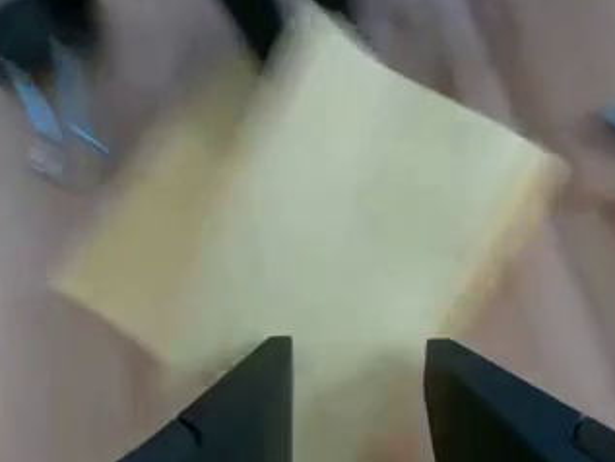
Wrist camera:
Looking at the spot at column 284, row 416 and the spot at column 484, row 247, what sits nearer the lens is the spot at column 284, row 416.
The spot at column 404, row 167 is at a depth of 14 centimetres.
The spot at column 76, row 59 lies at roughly 17 centimetres from the camera.
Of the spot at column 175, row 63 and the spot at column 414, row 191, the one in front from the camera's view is the spot at column 414, row 191.
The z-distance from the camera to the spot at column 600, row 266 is 12 centimetres.
